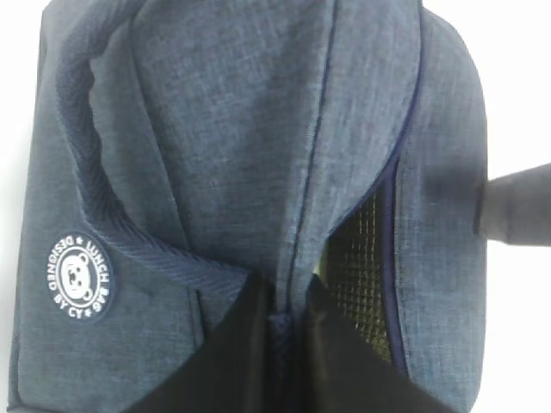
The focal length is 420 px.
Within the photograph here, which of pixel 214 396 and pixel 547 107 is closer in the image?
pixel 214 396

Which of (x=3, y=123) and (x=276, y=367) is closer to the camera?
(x=276, y=367)

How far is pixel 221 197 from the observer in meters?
0.127

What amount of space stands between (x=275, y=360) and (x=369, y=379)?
0.099 ft

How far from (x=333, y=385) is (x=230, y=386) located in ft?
0.055

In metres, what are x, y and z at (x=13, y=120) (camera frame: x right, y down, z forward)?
(-0.142, -0.039, 0.231)

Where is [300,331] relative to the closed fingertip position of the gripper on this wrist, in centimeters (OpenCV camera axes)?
(0.3, -0.4, -2.3)

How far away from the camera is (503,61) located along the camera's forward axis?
0.503 meters

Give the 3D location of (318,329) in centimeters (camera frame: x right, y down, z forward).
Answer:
(0.9, 2.9, 8.9)

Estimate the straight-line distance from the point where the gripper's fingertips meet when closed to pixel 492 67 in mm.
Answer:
479

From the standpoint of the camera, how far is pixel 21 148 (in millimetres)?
232

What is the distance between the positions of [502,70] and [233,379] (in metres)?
0.537

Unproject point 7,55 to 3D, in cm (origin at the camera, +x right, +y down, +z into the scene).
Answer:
(-14.5, -7.4, 23.1)

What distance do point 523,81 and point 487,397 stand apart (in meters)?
0.370

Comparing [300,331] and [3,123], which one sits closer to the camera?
[300,331]

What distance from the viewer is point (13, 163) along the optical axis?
23.0 cm

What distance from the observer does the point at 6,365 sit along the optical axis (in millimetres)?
222

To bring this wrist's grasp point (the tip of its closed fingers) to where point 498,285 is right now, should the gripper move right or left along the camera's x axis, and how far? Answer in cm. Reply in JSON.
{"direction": "right", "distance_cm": 24.6}

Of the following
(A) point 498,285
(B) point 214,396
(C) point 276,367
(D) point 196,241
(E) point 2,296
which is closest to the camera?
(B) point 214,396

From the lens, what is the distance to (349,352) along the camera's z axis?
8.0cm

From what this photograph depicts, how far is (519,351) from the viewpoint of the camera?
49.8cm

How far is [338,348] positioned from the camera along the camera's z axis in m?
0.082

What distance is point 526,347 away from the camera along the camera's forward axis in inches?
19.95

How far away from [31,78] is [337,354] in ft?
0.767

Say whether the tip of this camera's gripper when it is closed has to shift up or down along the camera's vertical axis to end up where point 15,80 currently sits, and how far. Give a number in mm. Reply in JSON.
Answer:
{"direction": "up", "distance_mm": 96}

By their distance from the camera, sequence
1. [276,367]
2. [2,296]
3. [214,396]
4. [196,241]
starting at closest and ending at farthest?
1. [214,396]
2. [276,367]
3. [196,241]
4. [2,296]
